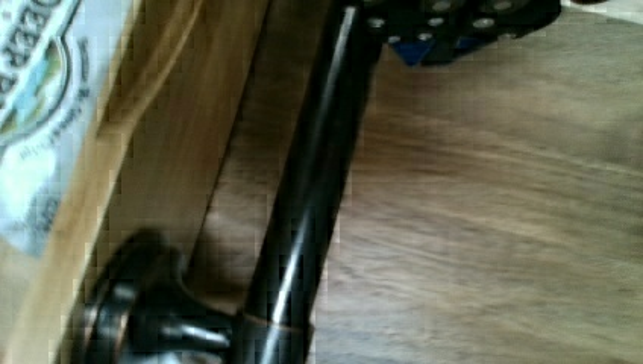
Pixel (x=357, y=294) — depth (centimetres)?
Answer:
It's 21.4 centimetres away.
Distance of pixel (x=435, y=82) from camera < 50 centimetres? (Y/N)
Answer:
Y.
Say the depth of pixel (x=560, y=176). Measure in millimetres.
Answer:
Approximately 221 millimetres.
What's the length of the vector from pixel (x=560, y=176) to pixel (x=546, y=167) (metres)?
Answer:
About 0.007 metres.
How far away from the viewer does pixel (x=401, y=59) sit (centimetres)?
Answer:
Its depth is about 23.1 centimetres.
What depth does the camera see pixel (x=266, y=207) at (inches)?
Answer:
Estimated at 8.7 inches.
